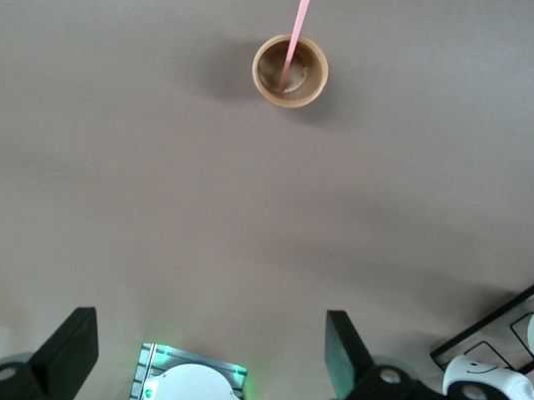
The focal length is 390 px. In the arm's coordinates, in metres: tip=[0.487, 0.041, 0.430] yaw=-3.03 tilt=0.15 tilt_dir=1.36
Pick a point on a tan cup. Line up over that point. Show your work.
Tan cup: at (315, 77)
Spot straight below the gripper: (244, 142)
Error right in the image ≈ 0.090 m
Error up in the image ≈ 0.094 m
Image right, in the arm's axes = (cos(yaw), sin(yaw)) = (cos(-3.03), sin(-3.03)) = (-0.994, -0.111)
Image up, in the arm's axes = (-sin(yaw), cos(yaw)) = (0.111, -0.994)
Move = error right × image right + error up × image up = 0.090 × (-0.994, -0.111) + 0.094 × (0.111, -0.994) = (-0.079, -0.103) m
New position = tip + move = (0.487, 0.041) + (-0.079, -0.103) = (0.408, -0.062) m
Length of the move = √((-0.079)² + (-0.103)²) = 0.130 m
Lined up before moving (within 0.02 m)? 0.130 ≥ 0.02, so no
